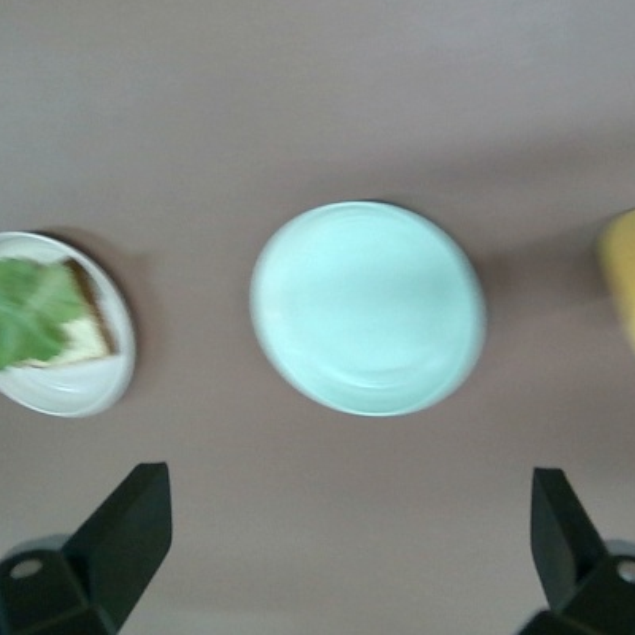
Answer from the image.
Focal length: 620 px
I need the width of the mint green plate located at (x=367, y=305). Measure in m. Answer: About 0.205 m.
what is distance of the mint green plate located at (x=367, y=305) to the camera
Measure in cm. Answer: About 54.9 cm.
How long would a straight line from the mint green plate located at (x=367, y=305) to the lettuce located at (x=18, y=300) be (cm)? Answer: About 35.5 cm.
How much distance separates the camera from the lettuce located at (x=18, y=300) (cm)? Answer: About 60.6 cm.
